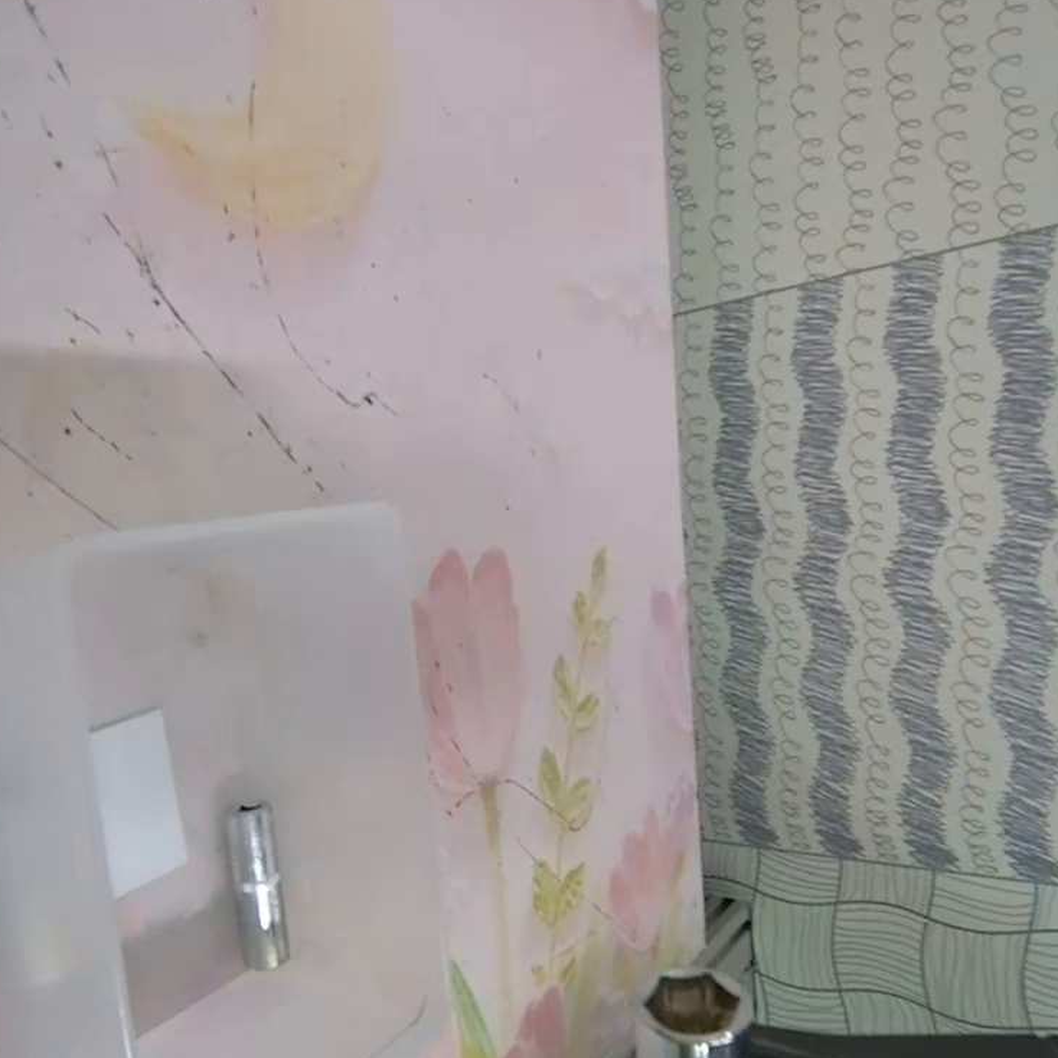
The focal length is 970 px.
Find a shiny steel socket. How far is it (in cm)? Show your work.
Location: (252, 830)
Endpoints: (247, 805), (267, 968)
Size in the image = √((267 − 247)² + (968 − 805)²) = 164 px
True size ≈ 4.9 cm
Depth = focal length × true size ÷ size in the image = 970 × 4.9 ÷ 164 = 29.0 cm
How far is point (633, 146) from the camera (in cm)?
54.7
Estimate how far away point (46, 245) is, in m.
0.260
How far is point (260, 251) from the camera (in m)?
0.322
